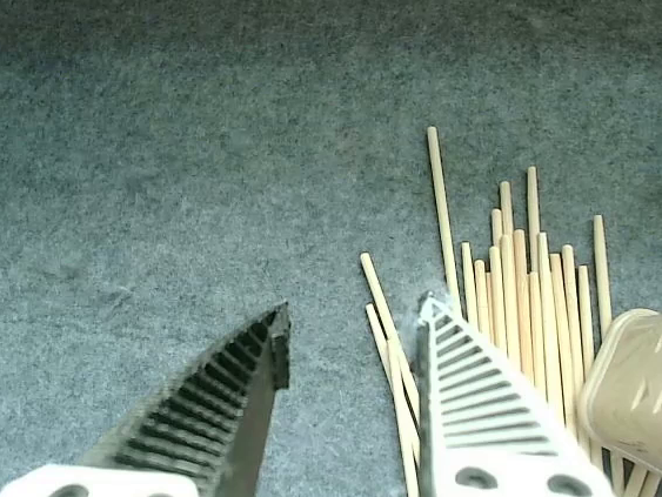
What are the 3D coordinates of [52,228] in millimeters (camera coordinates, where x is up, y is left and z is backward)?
(12, 173, -327)

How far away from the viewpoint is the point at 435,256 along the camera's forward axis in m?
0.300

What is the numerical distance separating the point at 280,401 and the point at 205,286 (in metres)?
0.079

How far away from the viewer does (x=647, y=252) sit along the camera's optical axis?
0.954 feet

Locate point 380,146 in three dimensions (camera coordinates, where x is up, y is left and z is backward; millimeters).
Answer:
(61, -29, -316)

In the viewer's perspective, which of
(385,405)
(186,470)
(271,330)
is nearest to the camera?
(186,470)

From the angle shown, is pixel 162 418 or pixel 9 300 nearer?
pixel 162 418

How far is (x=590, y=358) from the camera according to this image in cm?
27.8

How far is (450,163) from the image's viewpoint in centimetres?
31.0

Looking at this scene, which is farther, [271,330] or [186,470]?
[271,330]

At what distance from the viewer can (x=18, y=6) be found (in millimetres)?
360

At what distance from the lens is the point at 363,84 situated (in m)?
0.324

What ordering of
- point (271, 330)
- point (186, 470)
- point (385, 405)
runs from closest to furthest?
point (186, 470) < point (271, 330) < point (385, 405)

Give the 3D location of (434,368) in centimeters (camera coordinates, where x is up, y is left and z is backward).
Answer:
(-2.4, -2.1, -10.7)

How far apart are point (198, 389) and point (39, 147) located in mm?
301

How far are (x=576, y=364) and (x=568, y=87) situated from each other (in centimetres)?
15.8

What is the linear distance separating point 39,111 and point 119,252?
0.114 m

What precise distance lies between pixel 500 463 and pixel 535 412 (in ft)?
0.054

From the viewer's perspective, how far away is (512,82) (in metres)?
0.316

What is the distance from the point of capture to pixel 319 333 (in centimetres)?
29.9

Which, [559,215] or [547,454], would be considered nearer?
[547,454]

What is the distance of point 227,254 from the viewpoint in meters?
0.312

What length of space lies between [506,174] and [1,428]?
1.072 ft
